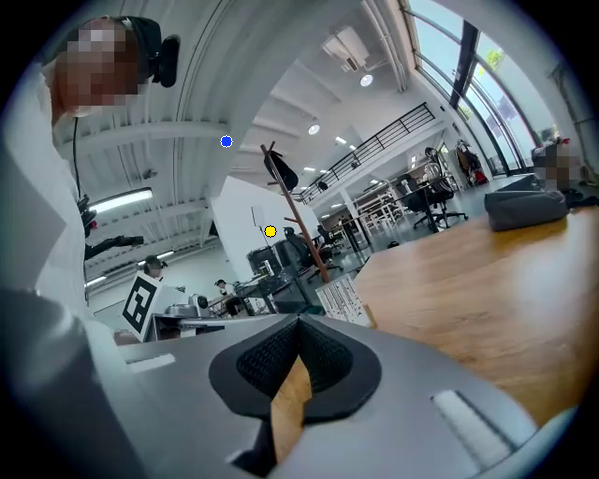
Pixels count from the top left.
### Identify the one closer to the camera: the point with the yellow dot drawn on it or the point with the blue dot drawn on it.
I'd say the point with the blue dot drawn on it.

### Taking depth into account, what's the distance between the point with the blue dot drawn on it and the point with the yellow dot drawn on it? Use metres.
Somewhere around 2.36 m.

